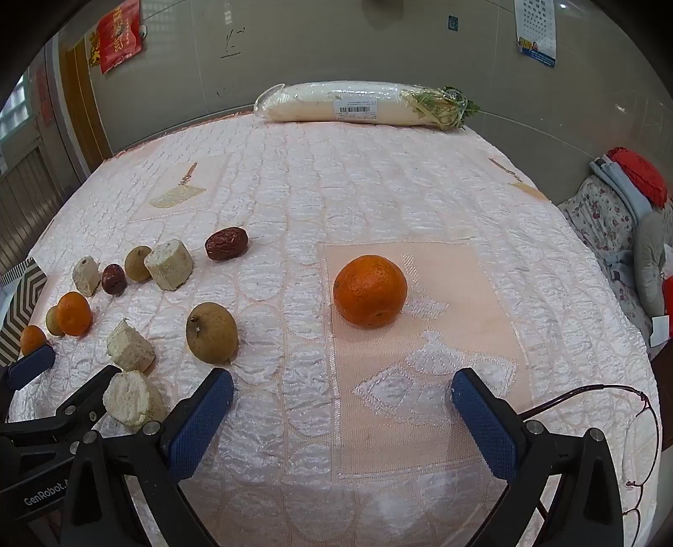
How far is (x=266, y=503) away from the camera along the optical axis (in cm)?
7.9

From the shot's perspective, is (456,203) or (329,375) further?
(456,203)

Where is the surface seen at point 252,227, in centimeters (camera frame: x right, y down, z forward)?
(-6.3, -5.3, 17.8)

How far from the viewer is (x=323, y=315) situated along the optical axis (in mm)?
133

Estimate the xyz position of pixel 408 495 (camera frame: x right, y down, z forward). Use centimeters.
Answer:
(2.9, 8.0, 8.1)

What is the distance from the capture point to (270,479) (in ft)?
0.28

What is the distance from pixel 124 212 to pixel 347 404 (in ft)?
1.01

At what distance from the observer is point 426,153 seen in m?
0.26

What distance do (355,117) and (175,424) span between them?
390mm

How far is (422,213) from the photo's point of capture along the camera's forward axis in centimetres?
18.4

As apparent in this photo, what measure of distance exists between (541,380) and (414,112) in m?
0.36

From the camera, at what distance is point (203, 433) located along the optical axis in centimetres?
7.6

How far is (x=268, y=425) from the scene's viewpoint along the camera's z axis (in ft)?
0.33

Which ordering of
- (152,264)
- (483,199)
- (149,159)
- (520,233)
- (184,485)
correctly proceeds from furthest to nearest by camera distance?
(149,159), (483,199), (520,233), (152,264), (184,485)

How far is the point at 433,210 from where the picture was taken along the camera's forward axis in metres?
0.19

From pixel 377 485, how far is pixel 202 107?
80.4 cm

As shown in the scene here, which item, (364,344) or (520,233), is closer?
(364,344)

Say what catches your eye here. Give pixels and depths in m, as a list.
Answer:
- longan [212,332]: 0.105 m
- orange [370,290]: 0.109 m
- wrapped white radish [361,105]: 0.284 m
